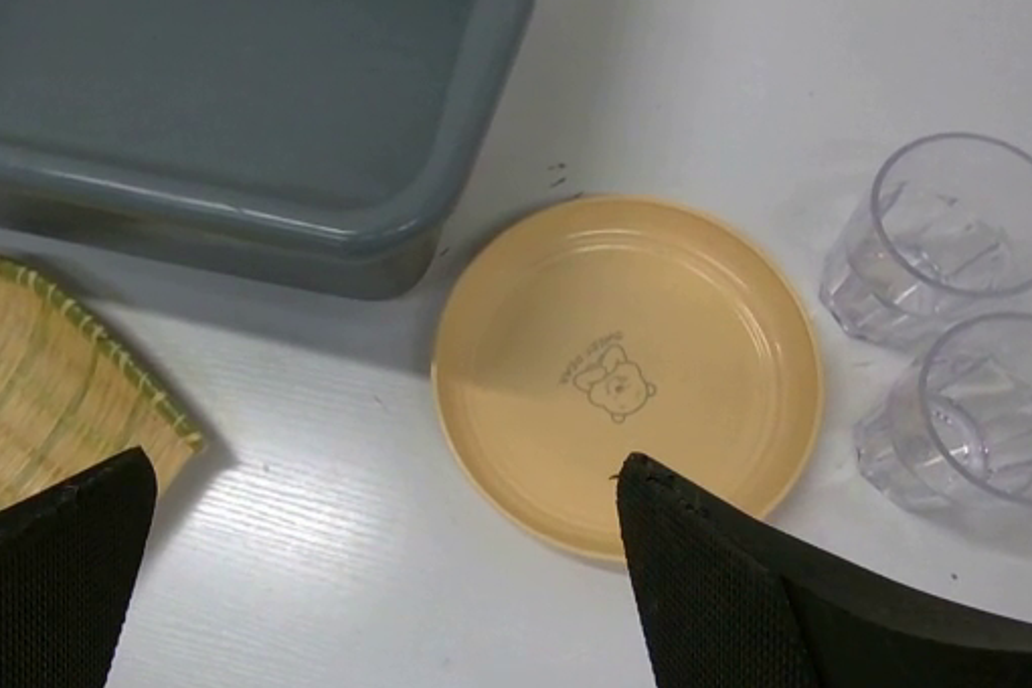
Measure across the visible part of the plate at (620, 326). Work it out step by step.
Real span ≈ 19.9 cm
Edge pixels: (443, 428), (806, 314)
Apparent span = √((806 - 443)² + (428 - 314)²) = 380 px
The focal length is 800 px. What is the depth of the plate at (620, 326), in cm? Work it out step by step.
Depth = focal length · real span / apparent span = 800 · 19.9 / 380 = 41.9 cm
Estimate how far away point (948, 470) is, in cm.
32.4
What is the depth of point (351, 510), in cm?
42.7
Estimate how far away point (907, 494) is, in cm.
38.1
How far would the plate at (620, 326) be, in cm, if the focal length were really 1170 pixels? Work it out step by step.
Depth = focal length · real span / apparent span = 1170 · 19.9 / 380 = 61.3 cm
